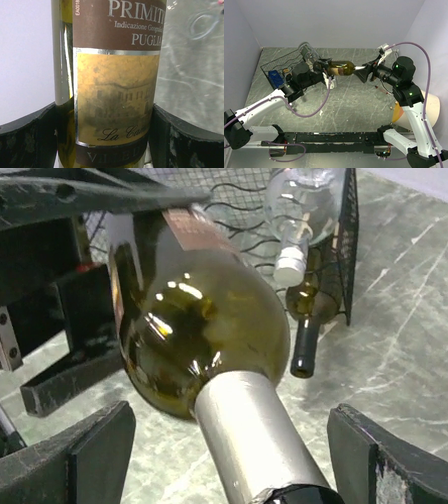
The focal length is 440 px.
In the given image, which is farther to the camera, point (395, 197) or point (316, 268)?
point (395, 197)

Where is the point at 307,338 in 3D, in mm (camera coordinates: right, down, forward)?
(103, 4, 536)

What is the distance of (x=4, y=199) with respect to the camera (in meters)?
0.203

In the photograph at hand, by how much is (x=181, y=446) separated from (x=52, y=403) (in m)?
0.344

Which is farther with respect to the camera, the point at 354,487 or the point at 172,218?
the point at 172,218

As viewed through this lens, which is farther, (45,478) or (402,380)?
(402,380)

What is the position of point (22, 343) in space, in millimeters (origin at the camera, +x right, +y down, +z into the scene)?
(-115, 4, 258)

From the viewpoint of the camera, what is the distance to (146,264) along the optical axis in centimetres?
19.5

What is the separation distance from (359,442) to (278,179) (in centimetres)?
45.8

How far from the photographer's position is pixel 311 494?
103 millimetres

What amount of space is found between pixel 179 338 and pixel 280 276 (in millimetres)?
325

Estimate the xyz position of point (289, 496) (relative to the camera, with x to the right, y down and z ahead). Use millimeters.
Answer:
(16, 39, 103)

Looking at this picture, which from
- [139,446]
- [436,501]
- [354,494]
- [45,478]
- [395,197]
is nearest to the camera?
[436,501]

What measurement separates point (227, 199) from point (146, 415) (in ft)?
1.409

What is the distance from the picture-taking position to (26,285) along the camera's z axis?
0.241 meters

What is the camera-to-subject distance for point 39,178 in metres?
0.219

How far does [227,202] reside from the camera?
0.812 metres

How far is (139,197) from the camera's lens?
23.4 cm

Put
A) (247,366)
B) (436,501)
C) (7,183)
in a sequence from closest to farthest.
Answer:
(436,501) < (247,366) < (7,183)

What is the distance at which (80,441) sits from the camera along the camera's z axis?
10.5 cm

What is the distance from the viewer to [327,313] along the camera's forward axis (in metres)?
0.556

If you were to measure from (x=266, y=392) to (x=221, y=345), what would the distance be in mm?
28

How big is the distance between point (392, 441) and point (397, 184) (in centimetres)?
72.1
